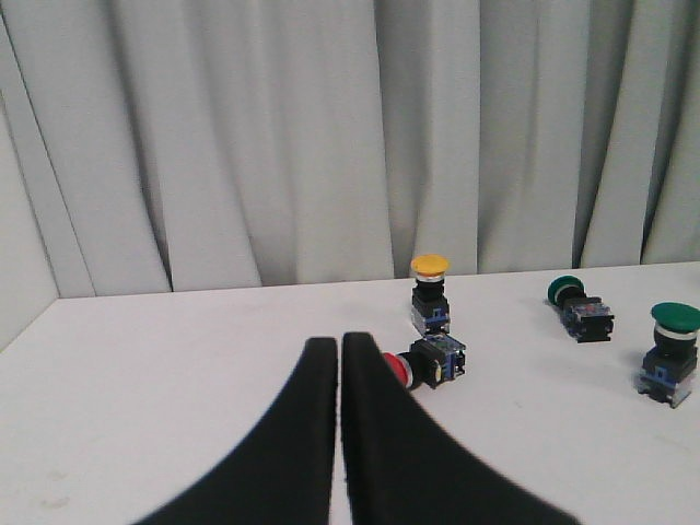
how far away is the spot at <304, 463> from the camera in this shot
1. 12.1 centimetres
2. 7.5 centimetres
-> 2
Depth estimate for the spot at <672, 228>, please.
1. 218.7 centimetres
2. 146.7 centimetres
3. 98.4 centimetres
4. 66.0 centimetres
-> 4
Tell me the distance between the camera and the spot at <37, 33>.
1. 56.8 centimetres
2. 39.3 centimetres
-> 1
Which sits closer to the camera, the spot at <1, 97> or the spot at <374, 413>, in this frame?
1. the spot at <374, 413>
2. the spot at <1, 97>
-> 1
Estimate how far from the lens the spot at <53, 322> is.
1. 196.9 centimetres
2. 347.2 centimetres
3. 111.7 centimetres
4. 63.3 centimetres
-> 4
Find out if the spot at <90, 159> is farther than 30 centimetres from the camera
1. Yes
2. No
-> 1
